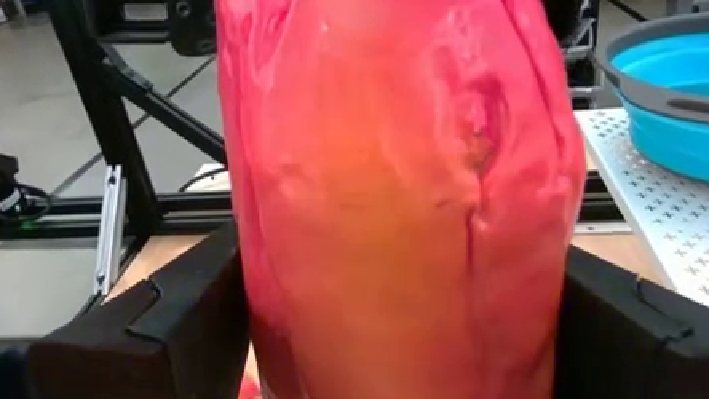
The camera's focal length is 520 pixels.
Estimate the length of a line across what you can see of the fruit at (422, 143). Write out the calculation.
Physical size ~ 5.2 cm
Edge pixels: (225, 143), (583, 143)
Apparent size = 583 - 225 = 358 px
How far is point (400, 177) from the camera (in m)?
0.067
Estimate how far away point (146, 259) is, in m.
0.625
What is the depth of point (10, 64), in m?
5.296
